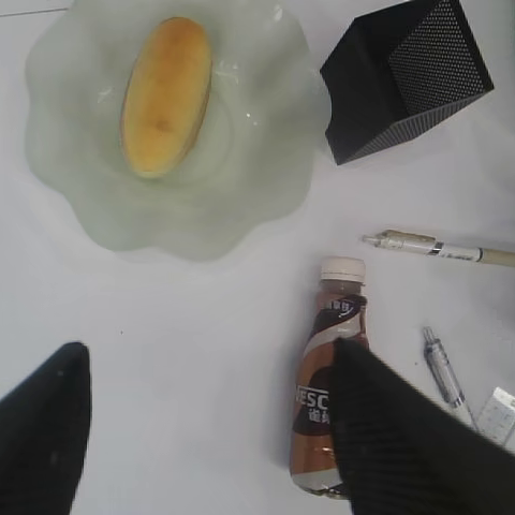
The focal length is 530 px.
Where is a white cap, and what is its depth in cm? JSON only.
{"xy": [340, 268], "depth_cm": 38.5}
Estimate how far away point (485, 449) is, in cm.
7.7
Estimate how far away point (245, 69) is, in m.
0.421
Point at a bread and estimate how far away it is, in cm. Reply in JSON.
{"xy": [165, 101], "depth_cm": 36.1}
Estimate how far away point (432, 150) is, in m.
0.442
